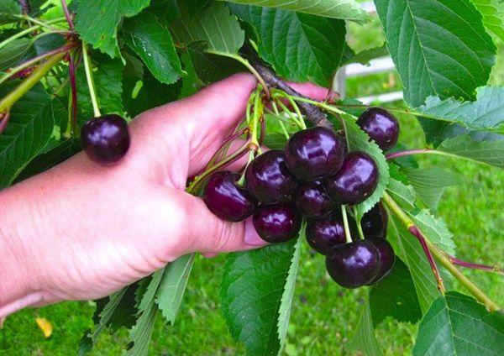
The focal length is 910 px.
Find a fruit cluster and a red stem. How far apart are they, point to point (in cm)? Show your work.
Fruit cluster: at (316, 198), depth: about 37.5 cm
Red stem: at (428, 256), depth: about 36.9 cm
Gap in the image plane: about 5.1 cm
Depth gap = 37.5 - 36.9 = 0.6 cm
Distance = sqrt(gap in the image plane^2 + depth gap^2) = sqrt(5.1^2 + 0.6^2) = 5.1 cm
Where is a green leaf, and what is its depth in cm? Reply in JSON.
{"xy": [296, 42], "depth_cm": 43.6}
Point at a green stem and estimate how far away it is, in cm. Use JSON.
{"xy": [442, 257], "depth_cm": 37.3}
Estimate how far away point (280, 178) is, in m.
0.371
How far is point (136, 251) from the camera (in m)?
0.393
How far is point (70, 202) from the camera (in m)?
0.388
